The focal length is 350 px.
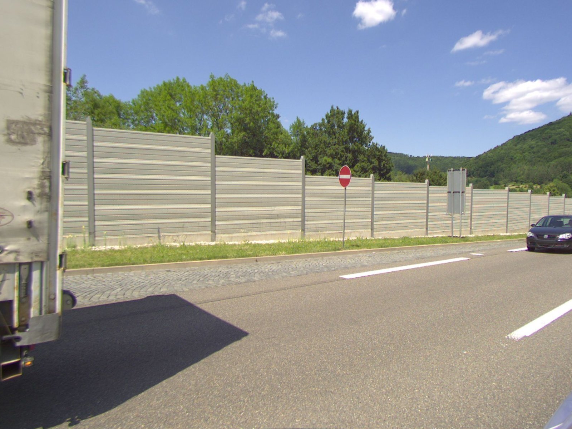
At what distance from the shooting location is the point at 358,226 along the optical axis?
17000mm

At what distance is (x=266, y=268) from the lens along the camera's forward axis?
9.03m

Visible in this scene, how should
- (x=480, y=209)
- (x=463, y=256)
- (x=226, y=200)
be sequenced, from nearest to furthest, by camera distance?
(x=463, y=256) < (x=226, y=200) < (x=480, y=209)

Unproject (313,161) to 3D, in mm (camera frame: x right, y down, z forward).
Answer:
(3638, -6644, 46020)

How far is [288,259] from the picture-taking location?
10.5m

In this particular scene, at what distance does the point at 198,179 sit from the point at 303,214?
4734mm

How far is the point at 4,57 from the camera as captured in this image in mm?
2242

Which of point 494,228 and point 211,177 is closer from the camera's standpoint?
point 211,177

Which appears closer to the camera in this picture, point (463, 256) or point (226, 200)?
point (463, 256)

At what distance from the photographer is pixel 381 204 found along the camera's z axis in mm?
17597

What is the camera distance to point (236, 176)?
46.0ft

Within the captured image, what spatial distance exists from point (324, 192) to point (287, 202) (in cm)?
192

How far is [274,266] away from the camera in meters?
9.53

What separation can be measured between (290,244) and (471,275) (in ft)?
21.1

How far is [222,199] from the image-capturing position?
13817 mm

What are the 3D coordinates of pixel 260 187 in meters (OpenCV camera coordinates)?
(-1.03, -1.07, 14.54)

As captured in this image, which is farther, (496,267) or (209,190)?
(209,190)

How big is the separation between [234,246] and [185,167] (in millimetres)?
3380

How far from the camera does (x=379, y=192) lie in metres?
17.5

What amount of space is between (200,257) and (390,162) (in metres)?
44.7

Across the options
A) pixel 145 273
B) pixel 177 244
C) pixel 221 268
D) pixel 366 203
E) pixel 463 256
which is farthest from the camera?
pixel 366 203

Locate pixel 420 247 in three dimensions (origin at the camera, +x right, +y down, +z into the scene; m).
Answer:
(5.37, 1.28, 13.99)

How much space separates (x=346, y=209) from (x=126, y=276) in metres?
10.9
